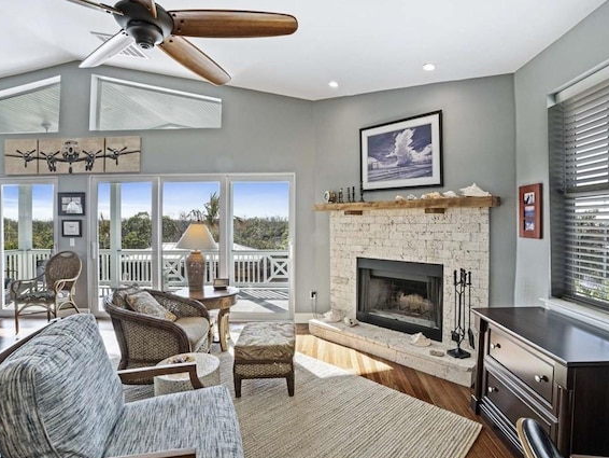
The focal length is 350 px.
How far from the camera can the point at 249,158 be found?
15.9ft

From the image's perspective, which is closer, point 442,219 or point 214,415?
point 214,415

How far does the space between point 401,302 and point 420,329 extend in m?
0.42

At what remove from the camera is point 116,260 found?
5197mm

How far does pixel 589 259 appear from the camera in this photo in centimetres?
242

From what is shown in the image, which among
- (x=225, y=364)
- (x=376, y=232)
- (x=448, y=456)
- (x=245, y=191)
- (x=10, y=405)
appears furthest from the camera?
(x=245, y=191)

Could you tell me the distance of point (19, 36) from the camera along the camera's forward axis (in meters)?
4.32

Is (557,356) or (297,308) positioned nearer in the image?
(557,356)

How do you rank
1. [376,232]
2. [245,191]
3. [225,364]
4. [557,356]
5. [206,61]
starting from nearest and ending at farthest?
[557,356] < [206,61] < [225,364] < [376,232] < [245,191]

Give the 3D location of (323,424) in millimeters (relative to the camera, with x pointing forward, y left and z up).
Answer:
(2412, -132, -1342)

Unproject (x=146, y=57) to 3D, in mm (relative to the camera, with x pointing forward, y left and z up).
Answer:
(4388, 1904, 2073)

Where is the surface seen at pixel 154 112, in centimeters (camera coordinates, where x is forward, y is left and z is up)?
(508, 210, 163)

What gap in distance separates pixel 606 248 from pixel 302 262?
10.6ft

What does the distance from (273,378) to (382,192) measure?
233 cm

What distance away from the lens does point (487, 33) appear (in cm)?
269

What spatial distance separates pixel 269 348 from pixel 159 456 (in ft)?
4.88

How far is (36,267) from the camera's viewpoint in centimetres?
538

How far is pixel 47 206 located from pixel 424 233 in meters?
5.26

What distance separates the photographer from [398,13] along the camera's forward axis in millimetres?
2591

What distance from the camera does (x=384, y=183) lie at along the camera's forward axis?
4.05 metres

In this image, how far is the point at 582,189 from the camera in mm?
2434

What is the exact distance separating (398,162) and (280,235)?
1.88m
